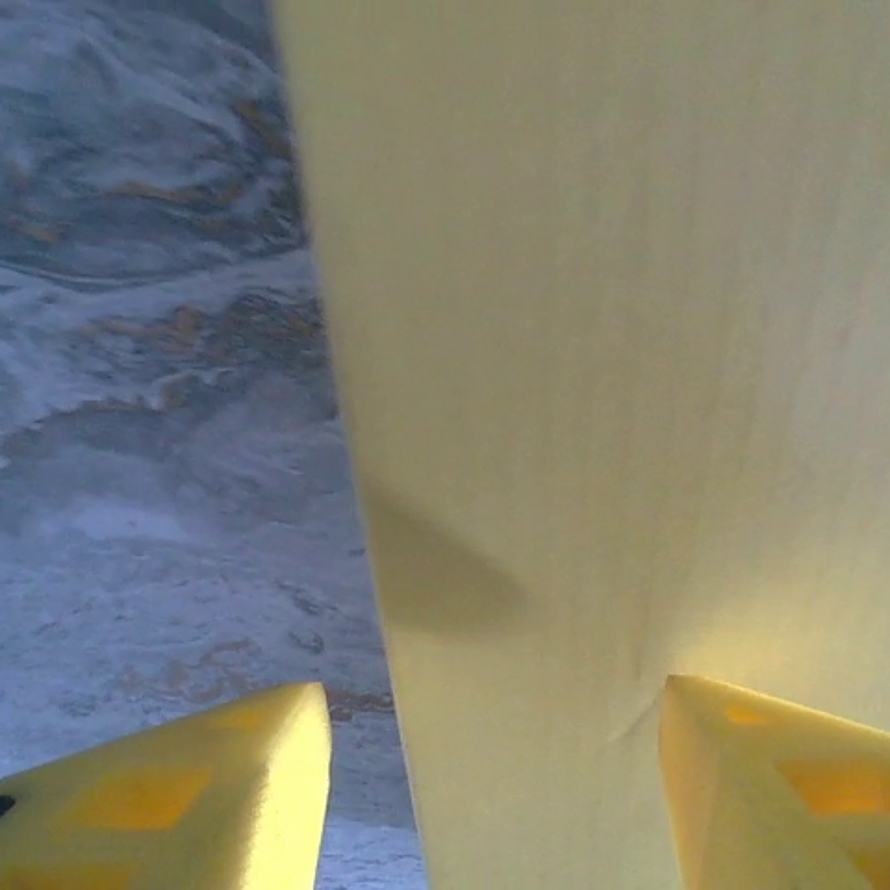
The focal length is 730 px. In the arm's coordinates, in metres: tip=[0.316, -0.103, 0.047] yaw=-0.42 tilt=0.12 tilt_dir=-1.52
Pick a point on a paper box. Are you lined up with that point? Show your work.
Paper box: at (675, 334)
Spot straight below the gripper: (481, 591)
Error right in the picture ≈ 0.025 m
Error up in the picture ≈ 0.043 m
Picture right, in the arm's axes = (cos(yaw), sin(yaw)) = (cos(-0.42), sin(-0.42)) = (0.913, -0.408)
Picture up, in the arm's axes = (-sin(yaw), cos(yaw)) = (0.408, 0.913)
Move = error right * picture right + error up * picture up = 0.025 * (0.913, -0.408) + 0.043 * (0.408, 0.913) = (0.040, 0.029) m
New position = tip + move = (0.316, -0.103) + (0.040, 0.029) = (0.356, -0.074) m
Length of the move = sqrt(0.040^2 + 0.029^2) = 0.049 m
Lined up (within 0.02 m)? 0.049 >= 0.02, so no
